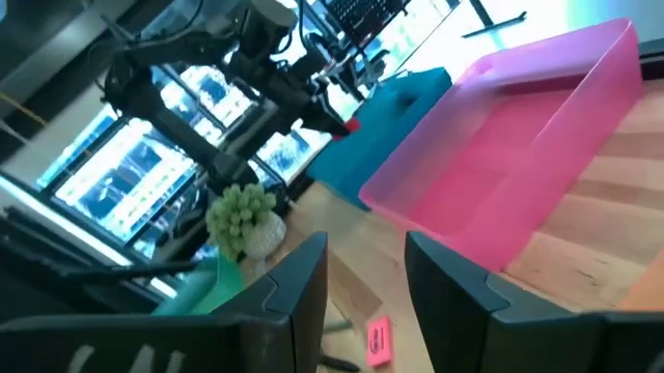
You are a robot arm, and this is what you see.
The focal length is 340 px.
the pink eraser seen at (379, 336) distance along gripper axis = 6.1 inches
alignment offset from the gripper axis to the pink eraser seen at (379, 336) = 1.1 inches right, then 7.5 inches down
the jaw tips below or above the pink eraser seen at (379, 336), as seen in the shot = above
